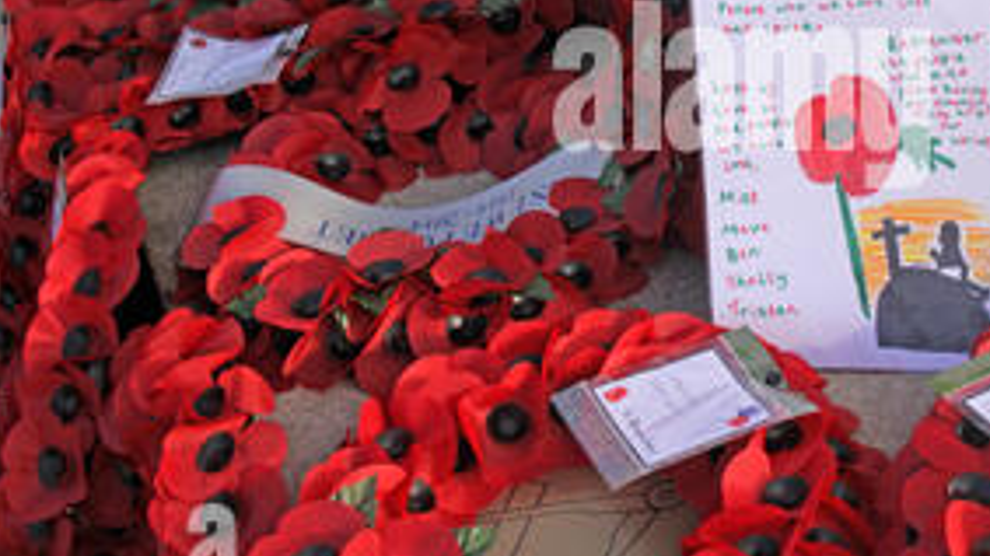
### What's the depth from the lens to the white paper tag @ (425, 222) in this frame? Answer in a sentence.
Seen from the camera, the white paper tag @ (425, 222) lies at a depth of 78.6 inches.

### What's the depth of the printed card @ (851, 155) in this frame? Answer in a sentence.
Seen from the camera, the printed card @ (851, 155) lies at a depth of 71.5 inches.

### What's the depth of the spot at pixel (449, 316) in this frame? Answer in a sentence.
Seen from the camera, the spot at pixel (449, 316) lies at a depth of 72.4 inches.

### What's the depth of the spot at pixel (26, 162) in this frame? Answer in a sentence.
Seen from the camera, the spot at pixel (26, 162) lies at a depth of 83.3 inches.

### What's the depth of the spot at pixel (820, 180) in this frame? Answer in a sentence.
Seen from the camera, the spot at pixel (820, 180) lies at a depth of 71.5 inches.

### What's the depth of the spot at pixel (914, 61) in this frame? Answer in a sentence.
Seen from the camera, the spot at pixel (914, 61) lies at a depth of 70.9 inches.

